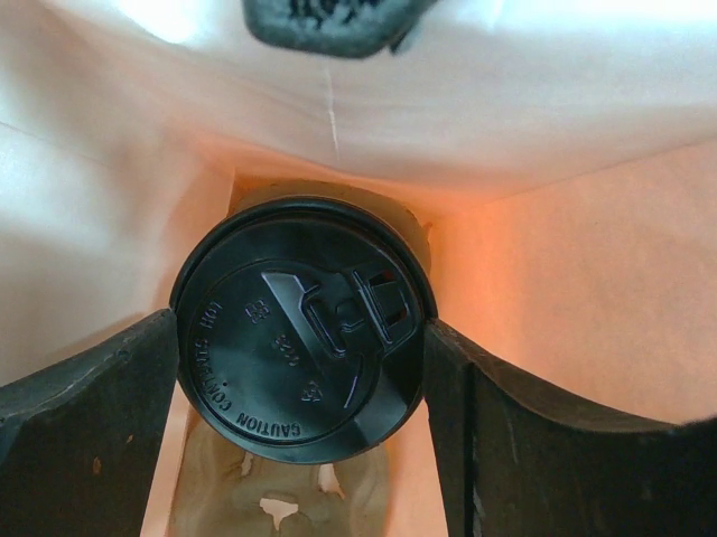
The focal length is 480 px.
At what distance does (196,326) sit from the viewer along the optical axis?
14.2cm

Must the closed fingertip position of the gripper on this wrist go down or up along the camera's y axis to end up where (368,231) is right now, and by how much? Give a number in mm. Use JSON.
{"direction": "up", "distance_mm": 28}

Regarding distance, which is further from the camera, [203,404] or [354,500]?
[354,500]

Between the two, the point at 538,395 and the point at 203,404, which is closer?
the point at 538,395

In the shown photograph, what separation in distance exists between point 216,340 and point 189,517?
11.1cm

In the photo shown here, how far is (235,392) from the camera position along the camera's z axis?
0.143 meters

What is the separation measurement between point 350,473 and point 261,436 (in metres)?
0.094

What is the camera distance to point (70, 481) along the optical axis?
0.080 m

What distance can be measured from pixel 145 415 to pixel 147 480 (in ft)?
0.056

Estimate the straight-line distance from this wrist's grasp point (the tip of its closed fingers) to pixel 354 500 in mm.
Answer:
118

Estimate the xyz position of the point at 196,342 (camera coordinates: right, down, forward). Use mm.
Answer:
(-49, 23, 142)

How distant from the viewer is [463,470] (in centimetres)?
10.4

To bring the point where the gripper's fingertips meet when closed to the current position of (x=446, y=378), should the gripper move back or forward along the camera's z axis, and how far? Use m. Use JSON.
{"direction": "back", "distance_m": 0.032}

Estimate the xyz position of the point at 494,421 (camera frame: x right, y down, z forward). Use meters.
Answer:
(0.024, 0.027, 0.086)

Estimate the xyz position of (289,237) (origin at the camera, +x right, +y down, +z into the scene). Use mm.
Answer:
(-21, -9, 142)

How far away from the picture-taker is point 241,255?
0.142 meters

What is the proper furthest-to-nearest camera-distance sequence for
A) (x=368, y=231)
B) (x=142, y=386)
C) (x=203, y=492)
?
(x=203, y=492), (x=368, y=231), (x=142, y=386)

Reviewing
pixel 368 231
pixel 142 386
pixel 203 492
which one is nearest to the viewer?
pixel 142 386

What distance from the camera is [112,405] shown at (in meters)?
0.097

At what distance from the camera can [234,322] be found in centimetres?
14.2

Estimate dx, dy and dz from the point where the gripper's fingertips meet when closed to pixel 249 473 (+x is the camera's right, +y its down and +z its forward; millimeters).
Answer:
(-32, 79, 72)

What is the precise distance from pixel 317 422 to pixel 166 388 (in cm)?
4.5

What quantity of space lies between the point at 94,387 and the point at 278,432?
66mm

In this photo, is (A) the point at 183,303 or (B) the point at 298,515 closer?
(A) the point at 183,303

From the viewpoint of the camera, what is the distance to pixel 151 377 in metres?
0.119

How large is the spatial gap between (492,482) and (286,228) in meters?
0.086

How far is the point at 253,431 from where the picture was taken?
144mm
